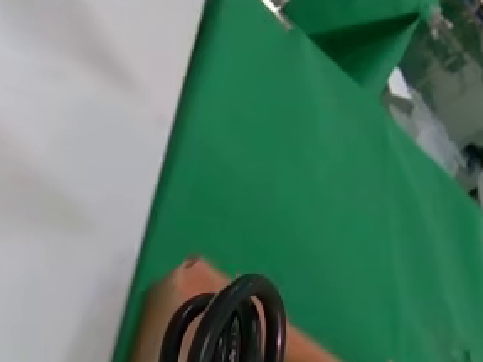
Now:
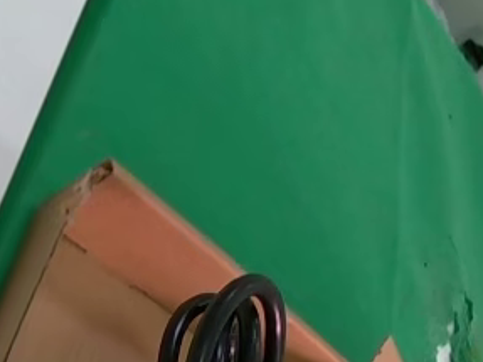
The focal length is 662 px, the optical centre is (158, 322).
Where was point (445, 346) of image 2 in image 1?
out of view
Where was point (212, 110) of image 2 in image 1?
[247, 223]
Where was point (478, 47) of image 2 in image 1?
[480, 150]
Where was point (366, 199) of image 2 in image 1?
[367, 276]
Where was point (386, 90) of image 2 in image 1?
[374, 197]
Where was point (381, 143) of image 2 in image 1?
[374, 236]
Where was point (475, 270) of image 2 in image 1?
[469, 326]
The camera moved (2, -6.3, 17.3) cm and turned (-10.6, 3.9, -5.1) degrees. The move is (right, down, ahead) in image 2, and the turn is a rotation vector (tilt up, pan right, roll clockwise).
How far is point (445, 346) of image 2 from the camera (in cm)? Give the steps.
Same point in image 1: out of view, so can't triangulate
Depth ≈ 54.8 cm
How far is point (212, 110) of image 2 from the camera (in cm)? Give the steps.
Same point in image 1: (247, 223)
Lens distortion: small
Without the rotation = (247, 223) rotated by (10.6, -3.9, 5.1) degrees = (219, 101)
Disparity in y = 101 - 110 = -9 px, too small to triangulate
Depth ≈ 38.2 cm
